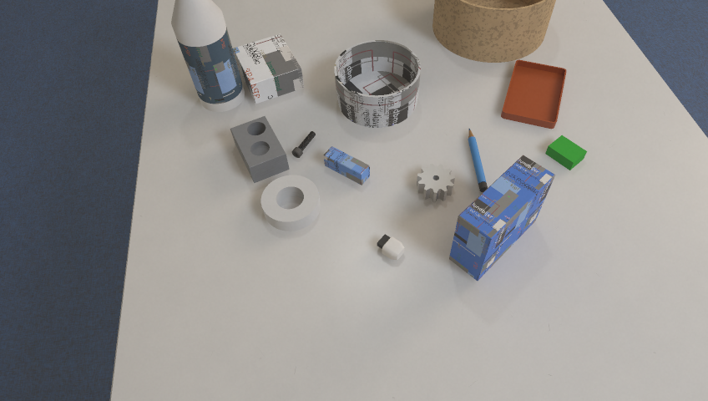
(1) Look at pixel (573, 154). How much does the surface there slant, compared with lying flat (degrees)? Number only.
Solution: 0
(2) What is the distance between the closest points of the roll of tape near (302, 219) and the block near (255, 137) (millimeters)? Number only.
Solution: 22
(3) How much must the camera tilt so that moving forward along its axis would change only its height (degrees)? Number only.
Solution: 36
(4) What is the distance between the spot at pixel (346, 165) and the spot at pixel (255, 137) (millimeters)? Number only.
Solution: 120
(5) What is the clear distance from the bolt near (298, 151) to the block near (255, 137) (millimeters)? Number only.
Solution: 12
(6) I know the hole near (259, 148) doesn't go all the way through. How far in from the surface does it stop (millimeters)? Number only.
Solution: 8
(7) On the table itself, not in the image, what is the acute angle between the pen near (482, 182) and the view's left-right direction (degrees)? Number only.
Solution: 88
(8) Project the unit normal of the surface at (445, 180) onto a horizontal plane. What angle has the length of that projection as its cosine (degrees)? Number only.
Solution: 90
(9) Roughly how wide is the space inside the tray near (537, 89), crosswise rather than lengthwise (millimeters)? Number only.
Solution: 65
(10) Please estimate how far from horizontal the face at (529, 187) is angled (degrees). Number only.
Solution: 0
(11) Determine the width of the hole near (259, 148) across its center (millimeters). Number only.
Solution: 23
